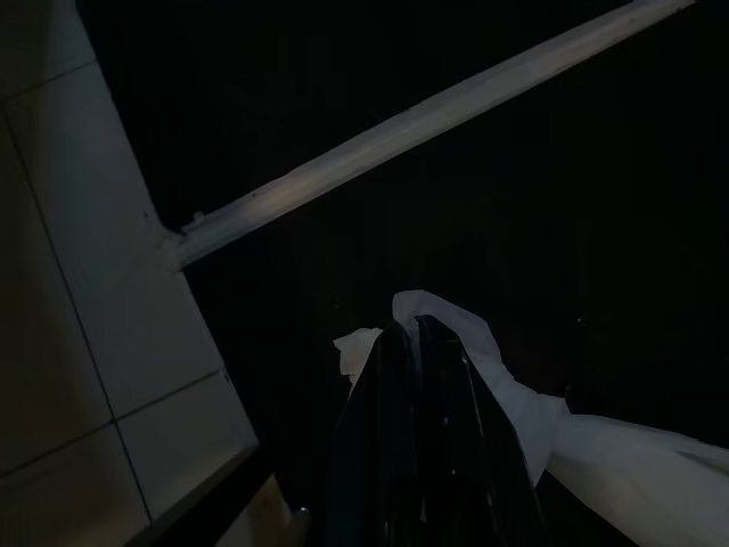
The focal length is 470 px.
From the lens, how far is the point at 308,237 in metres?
0.723

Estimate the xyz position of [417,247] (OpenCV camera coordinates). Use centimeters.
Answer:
(7.4, -4.2, 71.5)

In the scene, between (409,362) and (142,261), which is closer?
(409,362)

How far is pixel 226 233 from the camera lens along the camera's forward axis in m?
0.729

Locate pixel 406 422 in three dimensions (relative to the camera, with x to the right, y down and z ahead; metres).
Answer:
(0.006, 0.024, 0.075)

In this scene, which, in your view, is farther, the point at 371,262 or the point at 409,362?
the point at 371,262

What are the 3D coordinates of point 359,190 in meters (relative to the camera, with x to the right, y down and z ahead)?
(-0.016, -0.134, 0.734)

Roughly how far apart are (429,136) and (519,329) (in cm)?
33.4

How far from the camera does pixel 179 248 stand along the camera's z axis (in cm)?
72.9

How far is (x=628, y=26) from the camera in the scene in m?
0.746

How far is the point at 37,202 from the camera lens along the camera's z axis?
0.785 meters

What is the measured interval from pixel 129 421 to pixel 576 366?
0.671 m

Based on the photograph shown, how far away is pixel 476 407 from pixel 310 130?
2.408ft

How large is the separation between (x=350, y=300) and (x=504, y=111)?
0.393 metres

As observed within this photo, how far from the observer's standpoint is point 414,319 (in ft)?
0.374

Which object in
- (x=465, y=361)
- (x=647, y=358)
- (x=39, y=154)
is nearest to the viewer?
(x=465, y=361)

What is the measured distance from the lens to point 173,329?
0.706 metres

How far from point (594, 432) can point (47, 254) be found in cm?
87.9

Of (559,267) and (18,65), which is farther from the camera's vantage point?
(18,65)

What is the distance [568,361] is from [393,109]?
1.560 ft

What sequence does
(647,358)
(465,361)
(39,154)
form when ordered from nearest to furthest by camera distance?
(465,361) → (647,358) → (39,154)

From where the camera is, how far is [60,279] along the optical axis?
744mm

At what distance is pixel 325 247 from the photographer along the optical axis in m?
0.719
